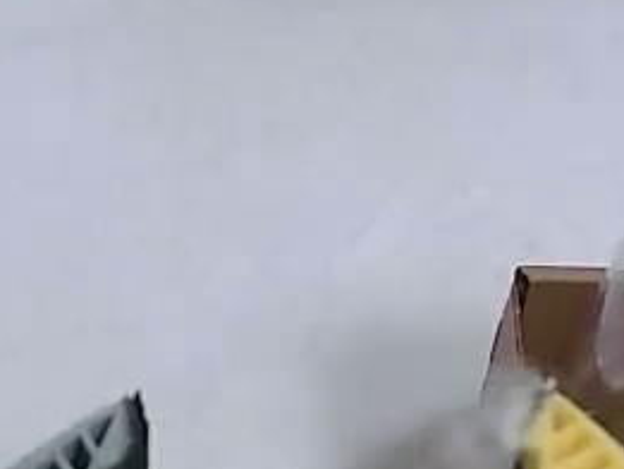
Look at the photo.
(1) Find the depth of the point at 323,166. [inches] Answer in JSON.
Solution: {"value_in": 11.9}
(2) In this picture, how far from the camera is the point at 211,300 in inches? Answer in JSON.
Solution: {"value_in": 10.7}
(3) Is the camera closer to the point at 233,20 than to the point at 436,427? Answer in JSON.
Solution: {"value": false}
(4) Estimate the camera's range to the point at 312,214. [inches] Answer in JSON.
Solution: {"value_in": 11.5}
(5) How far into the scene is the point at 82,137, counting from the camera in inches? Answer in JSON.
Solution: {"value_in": 11.8}
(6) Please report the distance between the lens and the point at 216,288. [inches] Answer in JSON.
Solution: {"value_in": 10.8}
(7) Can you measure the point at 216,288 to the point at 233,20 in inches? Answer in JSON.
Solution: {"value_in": 3.9}
